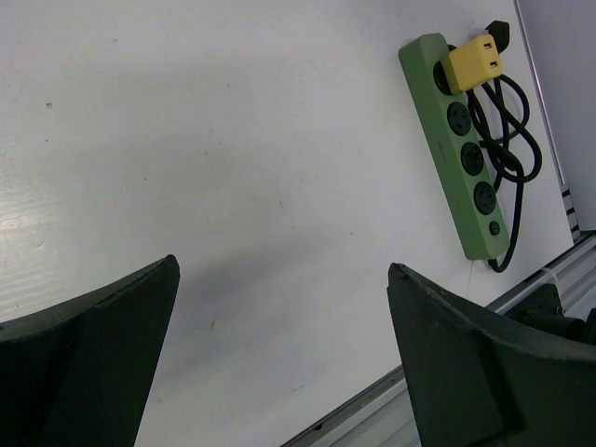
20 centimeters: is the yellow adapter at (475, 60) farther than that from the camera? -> Yes.
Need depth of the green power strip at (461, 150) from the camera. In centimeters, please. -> About 38.1 centimeters.
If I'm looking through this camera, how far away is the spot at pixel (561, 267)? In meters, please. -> About 0.512 meters.
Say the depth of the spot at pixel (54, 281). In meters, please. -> About 0.218 meters.
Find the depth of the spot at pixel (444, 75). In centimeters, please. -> About 37.6 centimeters.
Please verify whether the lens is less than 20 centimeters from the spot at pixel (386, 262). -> No.
